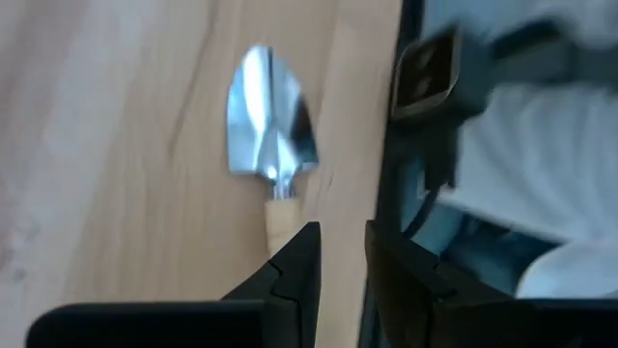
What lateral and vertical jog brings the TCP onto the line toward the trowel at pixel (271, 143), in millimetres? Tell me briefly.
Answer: Slide 31 mm to the left and 16 mm up.
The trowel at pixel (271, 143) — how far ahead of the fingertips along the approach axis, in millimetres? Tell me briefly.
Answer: 62 mm.
